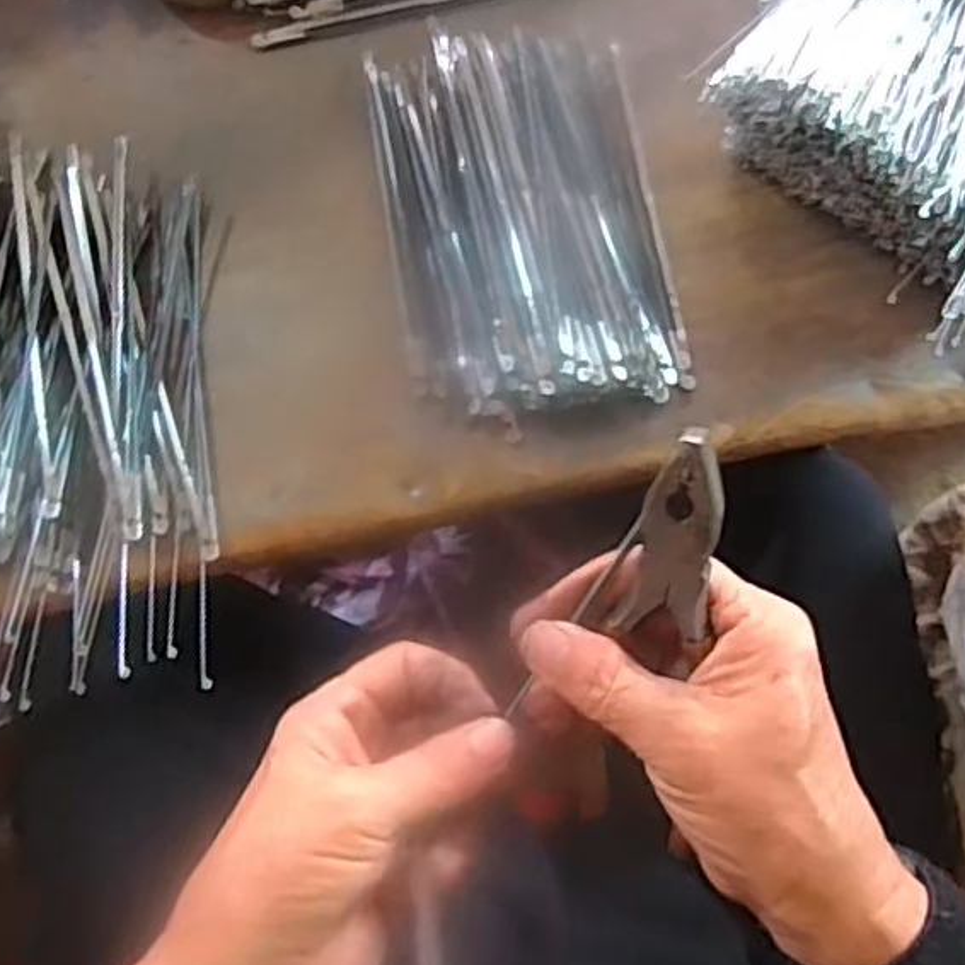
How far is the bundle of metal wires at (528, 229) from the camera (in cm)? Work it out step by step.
Edges: (488, 34), (563, 414)
True size: about 18.4 cm
Size in the image = sqrt((563 - 488)^2 + (414 - 34)^2) = 387 px
Focal length: about 970 px
Depth = focal length * true size / size in the image = 970 * 18.4 / 387 = 46.1 cm
